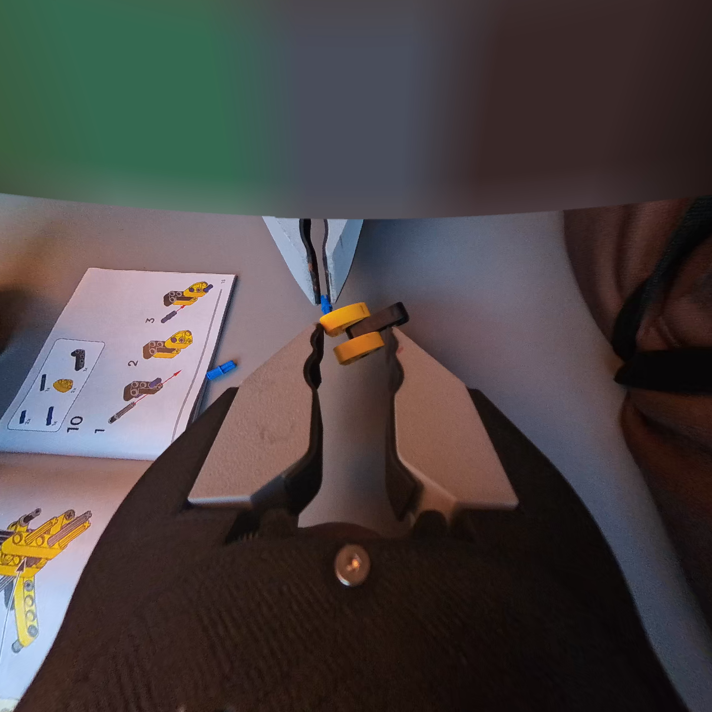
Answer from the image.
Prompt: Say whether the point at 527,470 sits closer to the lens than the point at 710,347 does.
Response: yes

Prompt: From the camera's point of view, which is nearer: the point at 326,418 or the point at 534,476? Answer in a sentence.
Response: Measured from the camera, the closer of the point at 326,418 and the point at 534,476 is the point at 534,476.

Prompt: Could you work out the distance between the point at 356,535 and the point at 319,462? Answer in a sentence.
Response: The direct distance between the point at 356,535 and the point at 319,462 works out to 8.6 cm.

